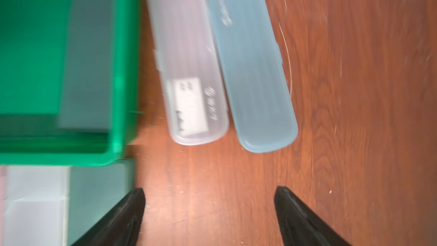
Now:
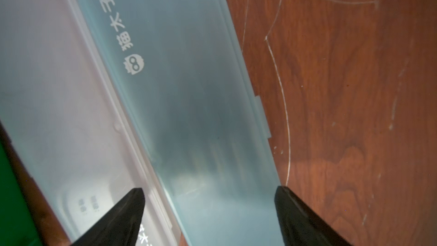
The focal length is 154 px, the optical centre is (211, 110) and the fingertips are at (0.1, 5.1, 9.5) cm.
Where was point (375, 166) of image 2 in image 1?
[336, 95]
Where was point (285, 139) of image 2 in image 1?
[289, 75]
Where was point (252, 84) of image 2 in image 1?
[275, 39]
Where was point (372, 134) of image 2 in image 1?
[332, 77]
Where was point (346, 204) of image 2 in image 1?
[324, 118]
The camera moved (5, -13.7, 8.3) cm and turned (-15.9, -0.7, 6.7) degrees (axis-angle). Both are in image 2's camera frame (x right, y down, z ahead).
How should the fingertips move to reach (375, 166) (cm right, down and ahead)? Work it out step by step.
Same point in image 1: (336, 95)
Lens distortion: small
Corrected for the turn = (336, 95) rotated by (15.9, 0.7, -6.7) degrees = (344, 32)
Shift in y = 32 - 166 = -134 px
Pixels from centre = 32 - 110 = -78 px
Depth = (focal length * move down - pixels from centre * move ahead) / shift = (154 * (-13.7) - (-78) * 8.3) / (-134) = (-2109.8 - (-647.4)) / (-134) = -1462.4 / (-134) = 10.9 cm
Right of the camera: about 11.6 cm
Down from the camera: about 3.7 cm
From the fingertips = (right, down, depth) - fingertips = (11.6, 3.7, 10.9) - (0.1, 5.1, 9.5) = (11.5, -1.4, 1.4) cm
Would closing now pinch that exact spot? no
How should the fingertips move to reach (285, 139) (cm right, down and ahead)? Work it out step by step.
Same point in image 1: (289, 75)
Lens distortion: small, but non-square pixels can throw off triangulation
Depth by eye: about 11.2 cm
Right of the camera: about 5.4 cm
Down from the camera: about 1.9 cm
From the fingertips = (right, down, depth) - fingertips = (5.4, 1.9, 11.2) - (0.1, 5.1, 9.5) = (5.3, -3.2, 1.7) cm
Would closing now pinch that exact spot? no
